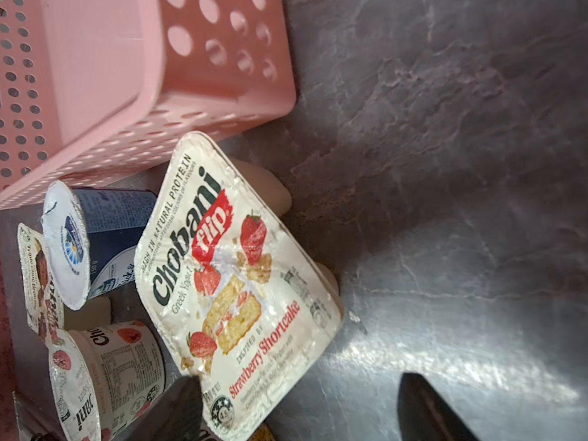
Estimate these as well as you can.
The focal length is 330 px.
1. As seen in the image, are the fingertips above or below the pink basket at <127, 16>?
below
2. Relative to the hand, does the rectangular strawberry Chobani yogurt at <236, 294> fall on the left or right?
left
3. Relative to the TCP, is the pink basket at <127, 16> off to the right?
no
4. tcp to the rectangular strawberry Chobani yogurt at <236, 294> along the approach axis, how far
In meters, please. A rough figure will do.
0.05 meters
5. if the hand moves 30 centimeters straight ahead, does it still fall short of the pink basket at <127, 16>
no
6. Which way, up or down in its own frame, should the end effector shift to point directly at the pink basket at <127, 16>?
up
